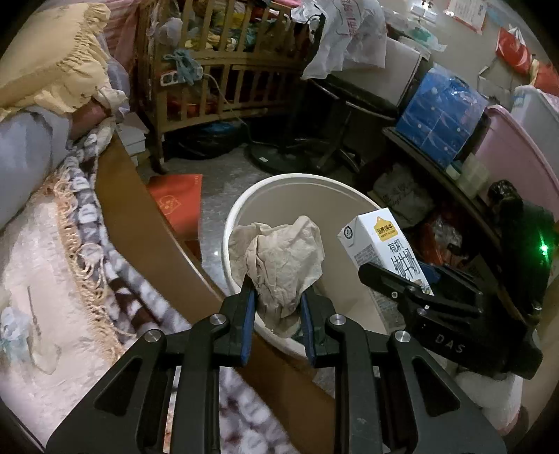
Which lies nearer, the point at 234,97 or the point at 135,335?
the point at 135,335

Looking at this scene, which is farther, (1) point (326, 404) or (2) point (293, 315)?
(1) point (326, 404)

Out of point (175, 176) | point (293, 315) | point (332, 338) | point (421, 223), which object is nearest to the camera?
point (332, 338)

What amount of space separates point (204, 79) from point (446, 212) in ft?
3.960

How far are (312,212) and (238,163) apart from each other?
80.2 cm

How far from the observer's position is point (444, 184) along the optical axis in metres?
0.617

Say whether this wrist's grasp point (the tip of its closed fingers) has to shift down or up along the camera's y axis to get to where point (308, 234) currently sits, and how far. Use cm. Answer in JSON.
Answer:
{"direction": "up", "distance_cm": 3.2}

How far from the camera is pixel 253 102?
3.169 ft

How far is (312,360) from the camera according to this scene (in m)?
0.065

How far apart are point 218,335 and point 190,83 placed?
2.841ft

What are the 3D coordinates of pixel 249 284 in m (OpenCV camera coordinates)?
(-0.013, 0.027, 0.101)

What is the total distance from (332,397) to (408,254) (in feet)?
0.478

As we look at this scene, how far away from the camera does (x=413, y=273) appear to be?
0.153 metres

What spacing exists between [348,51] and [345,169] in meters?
0.730

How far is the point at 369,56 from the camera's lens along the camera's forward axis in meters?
0.651

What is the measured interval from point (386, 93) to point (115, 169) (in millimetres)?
1103

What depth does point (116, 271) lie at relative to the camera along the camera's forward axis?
154mm

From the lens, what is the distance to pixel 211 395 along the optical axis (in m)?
0.044

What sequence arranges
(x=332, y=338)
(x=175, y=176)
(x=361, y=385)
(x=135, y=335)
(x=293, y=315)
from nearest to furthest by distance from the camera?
(x=361, y=385), (x=332, y=338), (x=293, y=315), (x=135, y=335), (x=175, y=176)

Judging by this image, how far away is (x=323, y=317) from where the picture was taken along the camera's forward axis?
0.266 ft

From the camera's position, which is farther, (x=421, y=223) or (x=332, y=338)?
(x=421, y=223)

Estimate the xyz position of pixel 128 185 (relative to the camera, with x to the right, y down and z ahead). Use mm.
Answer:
(-199, -57, 235)

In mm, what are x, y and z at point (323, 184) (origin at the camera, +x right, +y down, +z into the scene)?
(75, -70, 332)

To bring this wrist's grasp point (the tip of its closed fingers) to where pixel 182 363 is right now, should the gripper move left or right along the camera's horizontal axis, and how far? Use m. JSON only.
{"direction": "left", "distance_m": 0.029}

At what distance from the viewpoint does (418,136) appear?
0.660 meters

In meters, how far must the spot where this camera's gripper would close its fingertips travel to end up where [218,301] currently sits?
0.078

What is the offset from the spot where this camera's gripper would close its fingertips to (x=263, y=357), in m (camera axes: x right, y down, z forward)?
(-0.010, 0.072, 0.025)
